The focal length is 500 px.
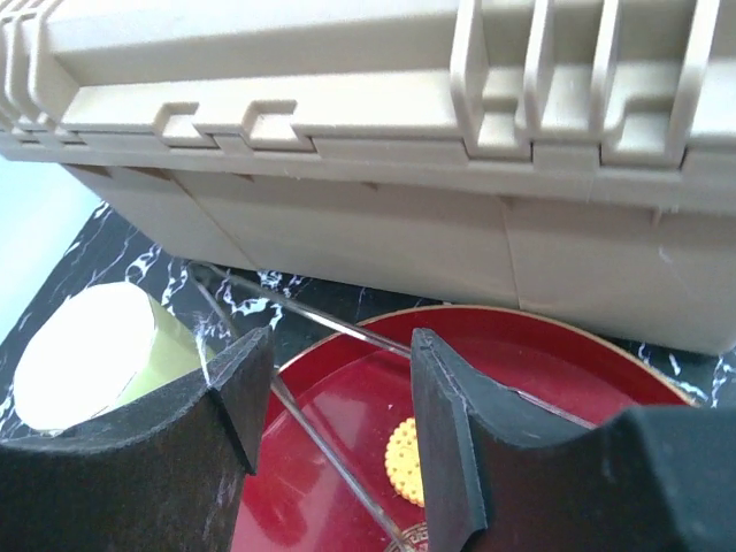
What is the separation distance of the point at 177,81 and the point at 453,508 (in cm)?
20.1

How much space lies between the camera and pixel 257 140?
193 millimetres

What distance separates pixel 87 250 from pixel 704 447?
547 millimetres

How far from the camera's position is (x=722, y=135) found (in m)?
0.119

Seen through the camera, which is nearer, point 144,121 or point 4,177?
point 144,121

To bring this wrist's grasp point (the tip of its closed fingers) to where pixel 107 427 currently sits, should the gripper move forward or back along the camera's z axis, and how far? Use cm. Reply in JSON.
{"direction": "back", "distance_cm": 7.4}

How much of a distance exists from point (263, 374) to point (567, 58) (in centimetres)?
11.8

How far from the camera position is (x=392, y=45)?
6.15 inches

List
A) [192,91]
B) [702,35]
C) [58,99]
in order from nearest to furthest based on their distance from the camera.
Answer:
1. [702,35]
2. [192,91]
3. [58,99]

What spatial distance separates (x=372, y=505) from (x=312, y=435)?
56 mm

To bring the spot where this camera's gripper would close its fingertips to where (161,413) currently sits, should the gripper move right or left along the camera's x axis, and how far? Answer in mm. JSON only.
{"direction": "left", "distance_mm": 25}

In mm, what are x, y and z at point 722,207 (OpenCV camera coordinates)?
(98, -19, 137)

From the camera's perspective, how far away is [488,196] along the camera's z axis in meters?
0.203

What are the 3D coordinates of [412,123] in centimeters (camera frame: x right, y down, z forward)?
(1.4, -4.7, 15.5)

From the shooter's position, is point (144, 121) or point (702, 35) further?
point (144, 121)

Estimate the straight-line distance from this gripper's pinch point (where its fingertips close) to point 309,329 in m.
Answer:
0.208

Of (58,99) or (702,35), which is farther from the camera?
(58,99)

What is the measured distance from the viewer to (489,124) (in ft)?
0.492

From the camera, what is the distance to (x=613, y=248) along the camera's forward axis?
204 mm

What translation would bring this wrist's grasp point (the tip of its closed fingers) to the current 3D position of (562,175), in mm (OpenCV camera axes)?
(67, -49, 0)

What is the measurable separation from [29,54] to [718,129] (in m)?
0.277

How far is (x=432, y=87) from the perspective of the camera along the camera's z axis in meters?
0.156

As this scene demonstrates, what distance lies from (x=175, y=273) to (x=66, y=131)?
0.199m

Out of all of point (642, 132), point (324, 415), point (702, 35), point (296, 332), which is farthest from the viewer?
point (296, 332)

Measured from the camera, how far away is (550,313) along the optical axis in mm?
276

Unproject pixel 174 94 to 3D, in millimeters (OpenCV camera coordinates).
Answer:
(-82, -77, 210)

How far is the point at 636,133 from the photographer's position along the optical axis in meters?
0.132
